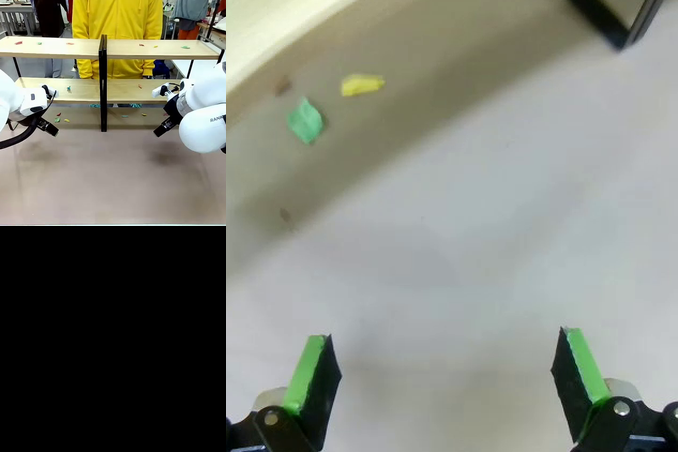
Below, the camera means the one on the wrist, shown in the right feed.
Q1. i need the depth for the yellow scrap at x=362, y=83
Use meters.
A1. 0.241 m.

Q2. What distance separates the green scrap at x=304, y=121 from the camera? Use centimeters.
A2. 24.2 cm.

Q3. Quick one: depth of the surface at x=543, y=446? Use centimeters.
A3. 21.6 cm.

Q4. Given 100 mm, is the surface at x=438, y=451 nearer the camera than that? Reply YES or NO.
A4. NO.

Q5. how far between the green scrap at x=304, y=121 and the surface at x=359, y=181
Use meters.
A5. 0.059 m.

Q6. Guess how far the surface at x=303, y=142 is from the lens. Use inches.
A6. 9.5 in.

